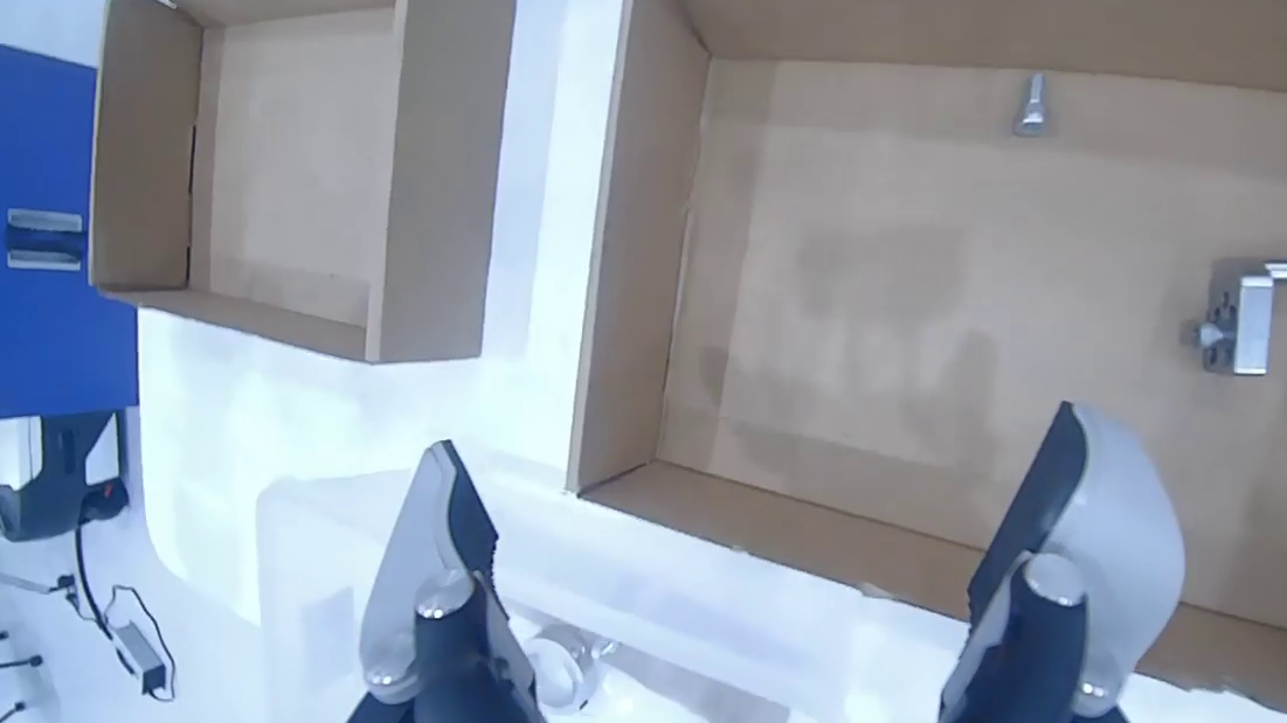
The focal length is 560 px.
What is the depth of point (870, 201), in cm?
24.7
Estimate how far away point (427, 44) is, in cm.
25.5
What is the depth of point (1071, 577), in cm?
7.9
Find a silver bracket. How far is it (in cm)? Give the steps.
Location: (1232, 334)
Opposite edges: (1266, 261), (1266, 373)
Apparent size = 373 - 261 = 112 px
Actual size: about 4.0 cm
Depth = focal length * actual size / apparent size = 560 * 4.0 / 112 = 20.0 cm
